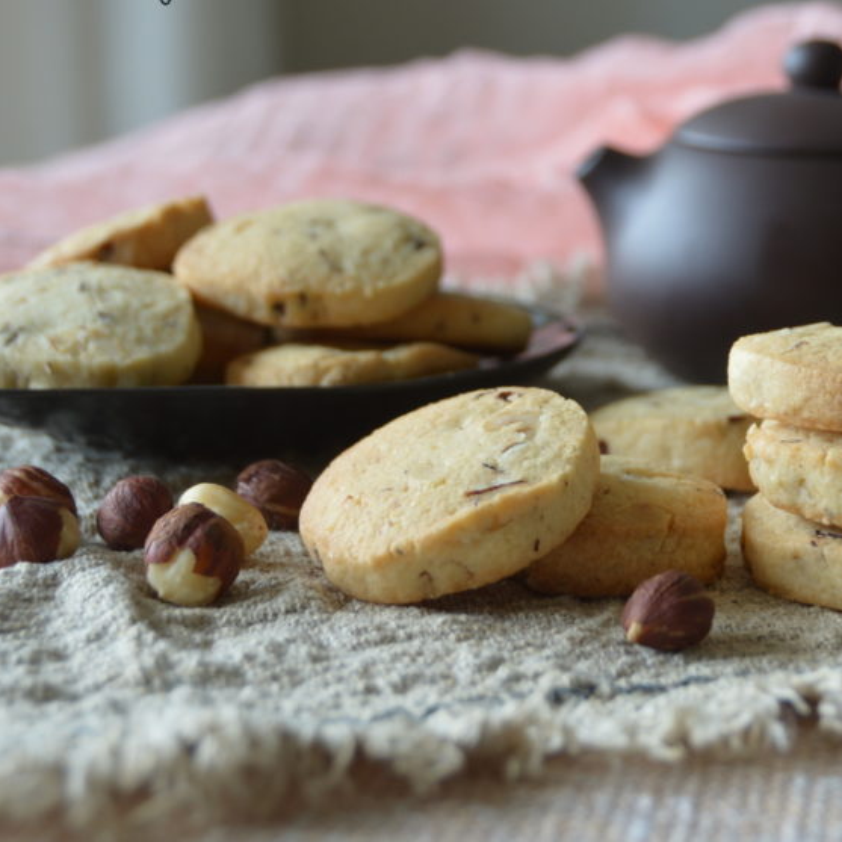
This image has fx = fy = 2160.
Operator: How much more distant from the viewpoint is the brown teapot at pixel 801,218 than the shelled hazelnut at pixel 192,555? I need it in centimeters. Return JSON.
Robot: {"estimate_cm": 15.5}
Operator: For this image, determine the depth of the teapot lid. I need it in centimeters. Return JSON.
Robot: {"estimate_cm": 54.5}
Operator: Checking: how far is point 824,514 from my camera right now? I need it in centimeters. Return JSON.
Robot: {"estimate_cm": 37.9}
Operator: Which is the more distant of point 62,549 and point 735,209? Return JSON.
Robot: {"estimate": "point 735,209"}
Operator: How far off is the brown teapot at pixel 801,218 from the teapot lid at pixel 811,117? I need it in centimeters. Return JSON.
Robot: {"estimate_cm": 2.8}
Operator: Please compute the straight-line distance between the shelled hazelnut at pixel 192,555 and point 735,209. I need it in centimeters. Return JSON.
Robot: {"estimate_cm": 20.6}
Operator: What's the z-distance of point 832,417 from the camera? I need it in centimeters. Return JSON.
Robot: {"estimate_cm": 37.7}
Operator: Straight-line distance, point 824,514 to point 832,417? I need it in centimeters. Return JSON.
Robot: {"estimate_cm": 1.7}
